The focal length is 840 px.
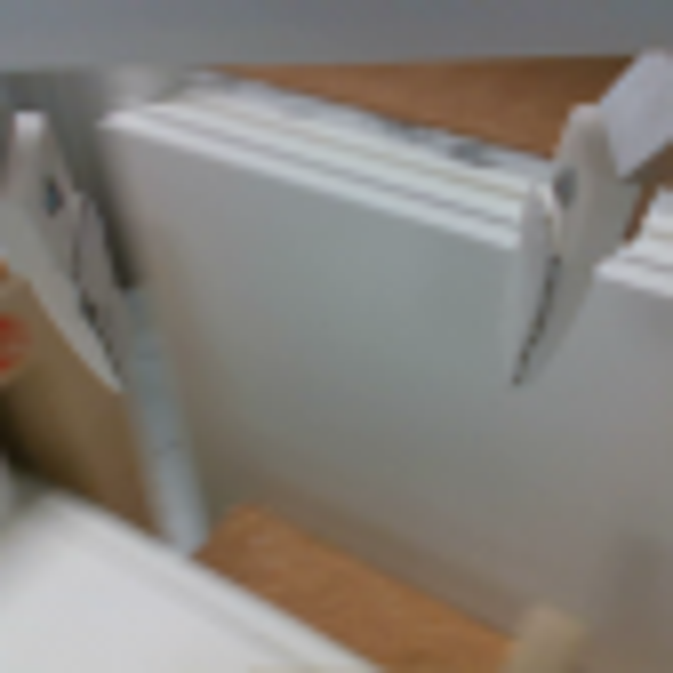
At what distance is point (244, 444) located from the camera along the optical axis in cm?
46.3

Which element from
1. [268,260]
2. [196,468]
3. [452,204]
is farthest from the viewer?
[196,468]

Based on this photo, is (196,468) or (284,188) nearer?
(284,188)

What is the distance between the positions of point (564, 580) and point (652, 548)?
54 mm

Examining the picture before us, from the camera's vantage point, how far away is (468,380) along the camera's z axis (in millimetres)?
334

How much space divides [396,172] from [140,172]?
126 millimetres

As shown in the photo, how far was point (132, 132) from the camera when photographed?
1.208 ft

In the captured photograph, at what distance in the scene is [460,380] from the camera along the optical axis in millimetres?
336

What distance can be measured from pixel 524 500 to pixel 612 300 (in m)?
0.111

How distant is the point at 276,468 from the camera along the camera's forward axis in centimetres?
45.7

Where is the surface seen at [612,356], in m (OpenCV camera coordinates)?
(0.092, 0.006, 0.291)

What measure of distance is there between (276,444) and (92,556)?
117 mm

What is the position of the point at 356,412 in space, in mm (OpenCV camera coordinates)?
(5, 35, 388)

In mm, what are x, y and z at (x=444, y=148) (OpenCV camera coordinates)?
(38, -73, 324)

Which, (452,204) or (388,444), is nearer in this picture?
(452,204)

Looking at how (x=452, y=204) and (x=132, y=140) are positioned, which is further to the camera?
(x=132, y=140)

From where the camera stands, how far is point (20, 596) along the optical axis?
34.1 cm

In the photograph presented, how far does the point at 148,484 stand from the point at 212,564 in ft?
0.182

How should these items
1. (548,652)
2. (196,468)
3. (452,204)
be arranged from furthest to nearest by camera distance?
(196,468) > (452,204) > (548,652)

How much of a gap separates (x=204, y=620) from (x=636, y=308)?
20.2 cm

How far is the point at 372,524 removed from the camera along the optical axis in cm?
43.3

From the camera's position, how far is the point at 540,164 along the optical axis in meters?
0.312

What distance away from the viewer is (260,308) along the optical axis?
383 mm
